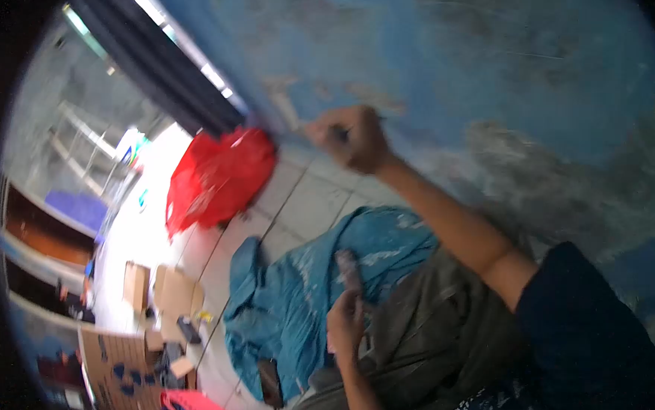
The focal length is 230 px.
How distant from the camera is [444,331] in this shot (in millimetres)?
309

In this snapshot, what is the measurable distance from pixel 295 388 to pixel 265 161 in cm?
75.6

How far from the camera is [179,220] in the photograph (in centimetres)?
87.4

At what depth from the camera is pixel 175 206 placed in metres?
0.91

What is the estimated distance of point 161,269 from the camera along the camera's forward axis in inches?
35.85

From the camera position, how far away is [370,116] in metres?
0.24

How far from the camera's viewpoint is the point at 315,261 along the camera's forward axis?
1.986 feet

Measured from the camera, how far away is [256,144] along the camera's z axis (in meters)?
0.82

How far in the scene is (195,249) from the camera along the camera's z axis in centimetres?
87.5

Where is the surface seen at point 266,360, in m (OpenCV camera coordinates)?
(-0.192, 0.448, 0.549)

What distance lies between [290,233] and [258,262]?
0.451 feet

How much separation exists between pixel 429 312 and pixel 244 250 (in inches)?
24.04

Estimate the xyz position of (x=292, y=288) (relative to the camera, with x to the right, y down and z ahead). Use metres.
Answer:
(-0.100, 0.227, 0.601)

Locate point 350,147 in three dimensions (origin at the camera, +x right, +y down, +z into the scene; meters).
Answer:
(0.023, -0.058, 0.226)

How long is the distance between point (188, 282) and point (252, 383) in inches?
19.96

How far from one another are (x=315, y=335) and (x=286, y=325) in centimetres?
9.3

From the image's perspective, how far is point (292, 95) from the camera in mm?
547

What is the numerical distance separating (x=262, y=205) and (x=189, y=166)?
430mm
